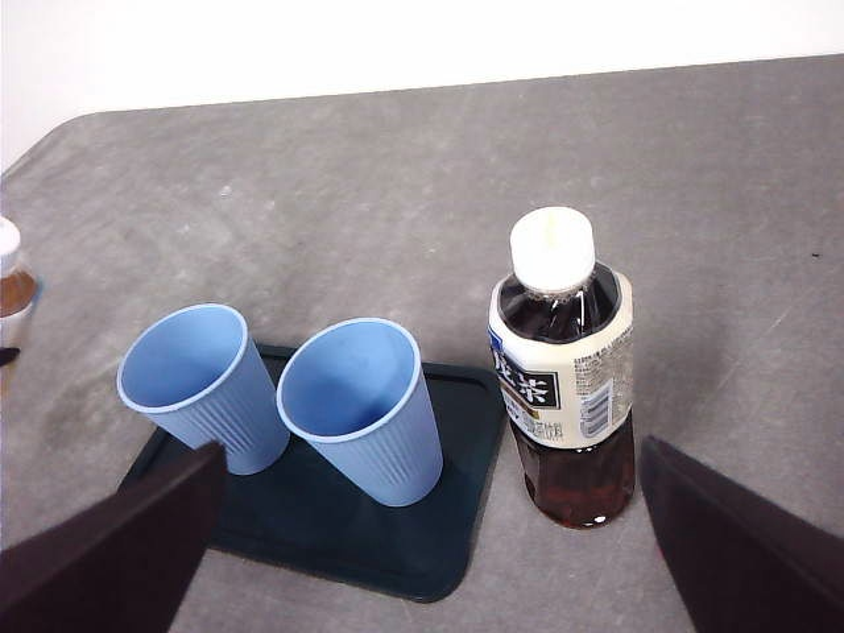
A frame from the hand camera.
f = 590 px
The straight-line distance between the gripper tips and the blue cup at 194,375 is 13.2 in.
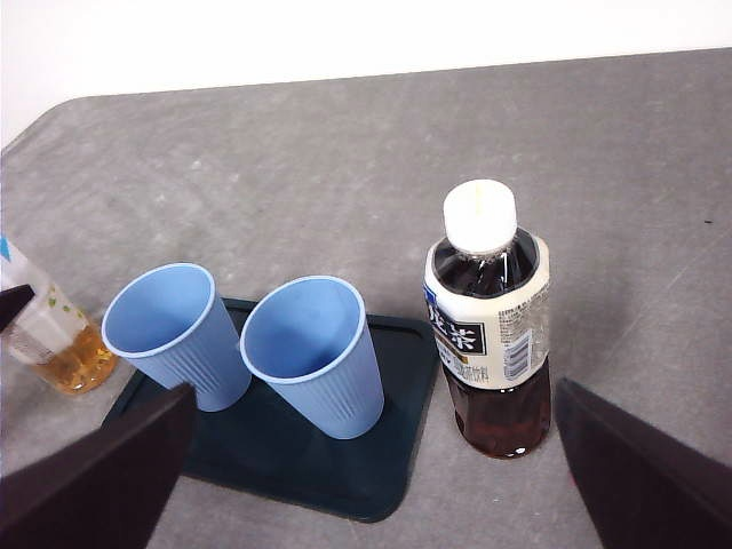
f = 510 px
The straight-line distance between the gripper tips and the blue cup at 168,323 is 13.2 in.
